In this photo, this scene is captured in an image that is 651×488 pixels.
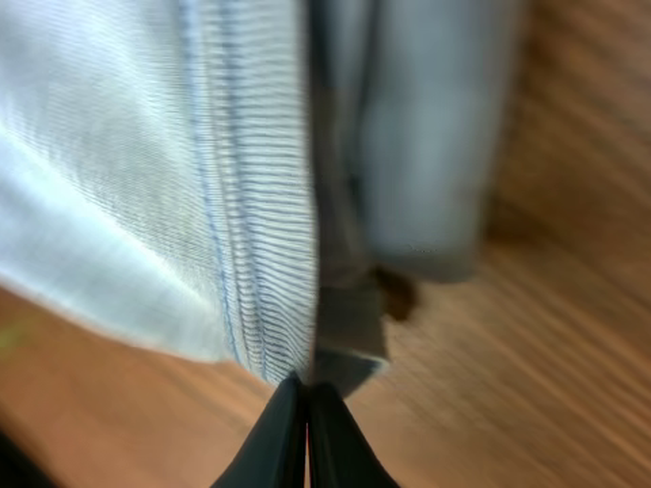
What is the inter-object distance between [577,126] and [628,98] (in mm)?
10

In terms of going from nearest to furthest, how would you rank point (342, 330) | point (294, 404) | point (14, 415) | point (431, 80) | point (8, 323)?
1. point (294, 404)
2. point (431, 80)
3. point (342, 330)
4. point (8, 323)
5. point (14, 415)

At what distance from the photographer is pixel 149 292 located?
0.166m

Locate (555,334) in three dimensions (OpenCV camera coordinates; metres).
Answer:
(0.059, 0.023, 0.116)

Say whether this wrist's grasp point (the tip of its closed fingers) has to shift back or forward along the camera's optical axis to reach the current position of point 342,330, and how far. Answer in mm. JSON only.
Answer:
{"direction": "forward", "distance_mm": 30}

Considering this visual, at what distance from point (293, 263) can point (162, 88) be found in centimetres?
6.7

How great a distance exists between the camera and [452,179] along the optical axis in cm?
11.0

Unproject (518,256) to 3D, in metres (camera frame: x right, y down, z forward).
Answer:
(0.049, 0.003, 0.113)

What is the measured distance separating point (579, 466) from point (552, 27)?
11.5 centimetres

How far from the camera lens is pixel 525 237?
11.1cm

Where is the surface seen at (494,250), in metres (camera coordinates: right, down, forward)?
(0.043, 0.002, 0.115)

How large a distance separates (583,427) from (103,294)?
0.173 meters

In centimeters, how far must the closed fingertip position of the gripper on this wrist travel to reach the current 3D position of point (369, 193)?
5.5

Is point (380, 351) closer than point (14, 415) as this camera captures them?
Yes

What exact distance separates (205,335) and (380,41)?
0.117 m

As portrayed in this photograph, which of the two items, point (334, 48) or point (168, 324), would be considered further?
point (168, 324)

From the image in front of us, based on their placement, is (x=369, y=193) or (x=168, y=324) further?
(x=168, y=324)

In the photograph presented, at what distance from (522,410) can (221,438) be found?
0.396ft

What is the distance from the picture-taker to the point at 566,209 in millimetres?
106

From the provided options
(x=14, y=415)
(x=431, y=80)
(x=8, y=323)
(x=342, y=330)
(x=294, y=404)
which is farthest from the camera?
(x=14, y=415)

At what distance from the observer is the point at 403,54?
10.3 cm

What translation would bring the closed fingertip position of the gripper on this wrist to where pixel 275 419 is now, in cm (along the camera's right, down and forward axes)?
(-0.4, -0.6, -2.3)

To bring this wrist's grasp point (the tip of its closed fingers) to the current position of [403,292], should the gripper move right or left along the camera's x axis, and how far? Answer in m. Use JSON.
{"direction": "right", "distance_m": 0.027}

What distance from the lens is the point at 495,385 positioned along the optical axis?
12.8 cm

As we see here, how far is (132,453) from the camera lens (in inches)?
8.52

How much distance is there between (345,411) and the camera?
7.7cm

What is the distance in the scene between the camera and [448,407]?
13.6cm
